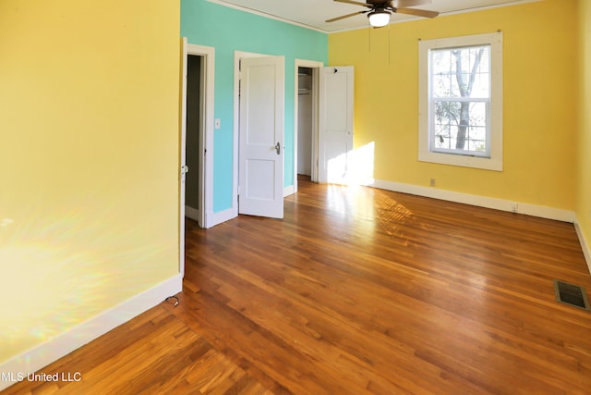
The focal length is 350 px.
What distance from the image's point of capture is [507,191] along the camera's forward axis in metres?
4.91

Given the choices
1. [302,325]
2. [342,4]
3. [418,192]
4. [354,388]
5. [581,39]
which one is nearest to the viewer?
[354,388]

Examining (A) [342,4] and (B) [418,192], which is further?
(B) [418,192]

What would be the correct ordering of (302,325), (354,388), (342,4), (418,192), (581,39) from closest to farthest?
1. (354,388)
2. (302,325)
3. (581,39)
4. (342,4)
5. (418,192)

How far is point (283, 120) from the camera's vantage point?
4.41 m

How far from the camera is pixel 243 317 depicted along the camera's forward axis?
2.38 metres

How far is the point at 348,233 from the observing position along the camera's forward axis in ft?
13.3

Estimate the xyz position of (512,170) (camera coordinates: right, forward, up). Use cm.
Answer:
(304, 483, 37)

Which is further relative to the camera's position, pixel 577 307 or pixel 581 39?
pixel 581 39

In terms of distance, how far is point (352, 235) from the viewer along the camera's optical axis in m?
3.99

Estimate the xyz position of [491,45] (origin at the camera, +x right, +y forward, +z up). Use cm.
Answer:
(273, 480, 211)

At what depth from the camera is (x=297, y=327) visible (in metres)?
2.27

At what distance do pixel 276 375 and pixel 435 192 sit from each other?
4.61 m

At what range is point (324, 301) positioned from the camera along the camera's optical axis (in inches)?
102

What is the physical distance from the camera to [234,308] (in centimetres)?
249

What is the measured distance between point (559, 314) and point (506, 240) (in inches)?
61.2

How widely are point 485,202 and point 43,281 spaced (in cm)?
532

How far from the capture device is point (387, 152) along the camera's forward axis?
613 centimetres

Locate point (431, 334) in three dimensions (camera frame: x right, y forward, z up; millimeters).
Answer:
(871, 2209, -874)

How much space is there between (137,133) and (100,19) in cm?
68

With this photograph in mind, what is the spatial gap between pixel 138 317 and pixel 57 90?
150 cm

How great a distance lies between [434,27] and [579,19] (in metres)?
1.82

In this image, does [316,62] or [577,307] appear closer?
[577,307]
